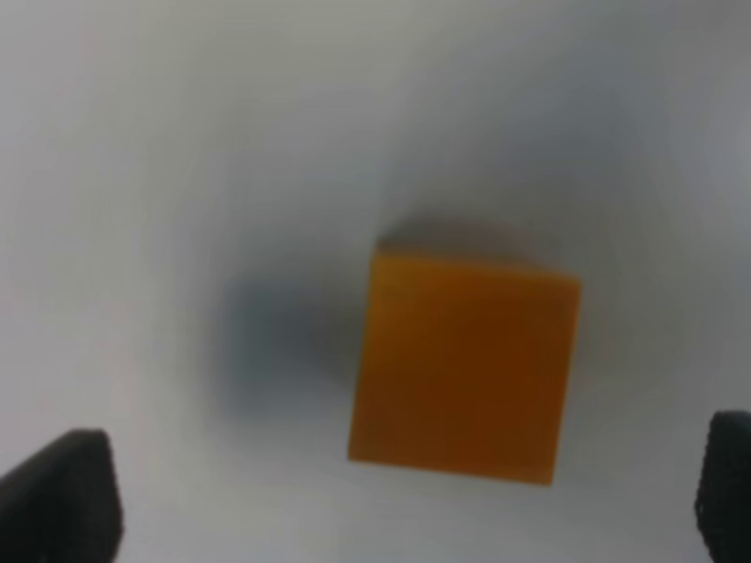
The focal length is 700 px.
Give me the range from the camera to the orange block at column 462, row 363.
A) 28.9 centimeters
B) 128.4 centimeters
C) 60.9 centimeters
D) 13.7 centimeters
D) 13.7 centimeters
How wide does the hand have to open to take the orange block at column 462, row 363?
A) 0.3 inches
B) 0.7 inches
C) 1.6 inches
C) 1.6 inches
